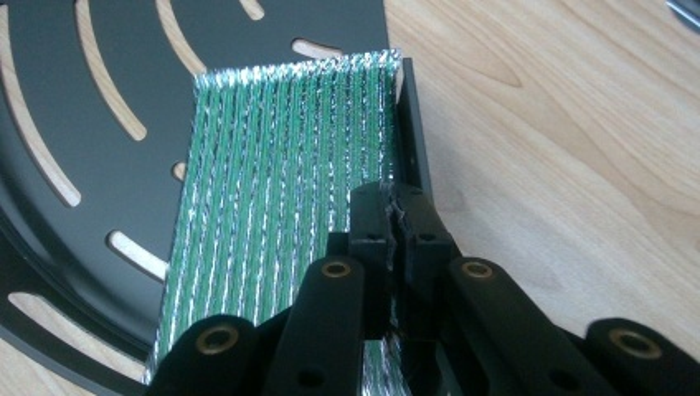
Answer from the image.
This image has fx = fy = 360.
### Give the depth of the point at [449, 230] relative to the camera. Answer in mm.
154

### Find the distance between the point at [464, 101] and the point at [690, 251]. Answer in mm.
114

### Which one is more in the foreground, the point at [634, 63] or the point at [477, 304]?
point at [477, 304]

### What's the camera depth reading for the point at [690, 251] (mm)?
150

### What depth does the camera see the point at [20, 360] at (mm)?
147

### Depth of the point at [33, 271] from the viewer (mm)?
147

